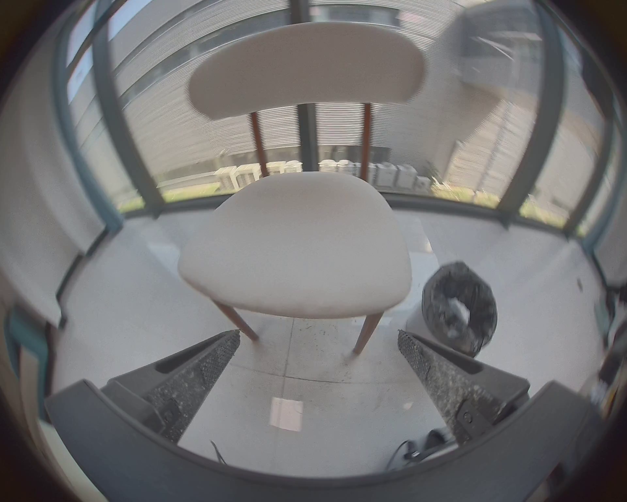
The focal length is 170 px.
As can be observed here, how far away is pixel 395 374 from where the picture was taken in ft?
1.458

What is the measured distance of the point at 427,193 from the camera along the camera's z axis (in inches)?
37.16

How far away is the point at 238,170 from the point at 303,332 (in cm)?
96.4

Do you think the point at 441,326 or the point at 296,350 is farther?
the point at 296,350

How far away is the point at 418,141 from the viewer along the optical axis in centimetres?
72.3

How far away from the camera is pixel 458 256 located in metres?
0.705

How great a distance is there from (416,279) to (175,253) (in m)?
1.303

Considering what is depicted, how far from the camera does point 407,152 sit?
78.2 centimetres

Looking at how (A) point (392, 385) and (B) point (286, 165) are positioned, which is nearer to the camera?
(A) point (392, 385)

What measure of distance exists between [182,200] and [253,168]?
0.716 meters

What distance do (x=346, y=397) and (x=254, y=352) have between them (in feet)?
1.130

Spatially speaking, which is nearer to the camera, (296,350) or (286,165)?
(296,350)

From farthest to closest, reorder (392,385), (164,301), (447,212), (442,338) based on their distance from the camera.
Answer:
(447,212)
(164,301)
(392,385)
(442,338)

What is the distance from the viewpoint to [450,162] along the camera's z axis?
76.0 centimetres

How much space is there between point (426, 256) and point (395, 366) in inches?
20.52

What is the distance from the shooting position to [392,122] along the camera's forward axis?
0.681 metres

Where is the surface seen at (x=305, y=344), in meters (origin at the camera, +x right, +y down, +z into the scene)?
(-0.027, 0.325, 0.545)

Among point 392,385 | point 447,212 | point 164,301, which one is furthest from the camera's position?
point 447,212

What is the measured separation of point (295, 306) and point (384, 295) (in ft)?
0.332

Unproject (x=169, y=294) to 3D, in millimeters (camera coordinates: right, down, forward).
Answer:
(-726, 222, 686)

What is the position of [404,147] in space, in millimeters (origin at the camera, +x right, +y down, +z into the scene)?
(497, -564, 768)

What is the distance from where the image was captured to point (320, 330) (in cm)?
57.4

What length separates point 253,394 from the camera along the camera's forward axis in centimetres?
43.8
